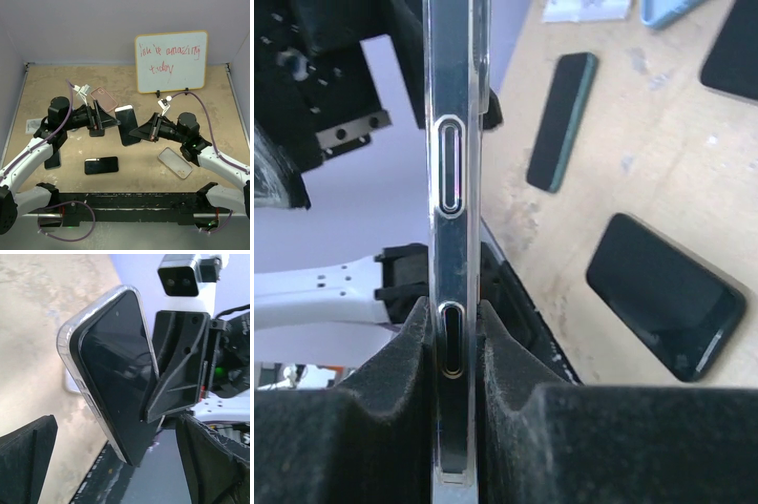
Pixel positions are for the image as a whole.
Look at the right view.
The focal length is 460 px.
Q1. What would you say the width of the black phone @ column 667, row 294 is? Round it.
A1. 7 centimeters, roughly.

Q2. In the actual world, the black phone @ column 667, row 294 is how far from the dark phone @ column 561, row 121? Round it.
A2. It comes to 24 centimeters.

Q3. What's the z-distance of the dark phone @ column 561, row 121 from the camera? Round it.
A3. It's roughly 48 centimeters from the lens.

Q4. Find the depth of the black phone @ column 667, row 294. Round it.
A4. Depth: 33 centimeters.

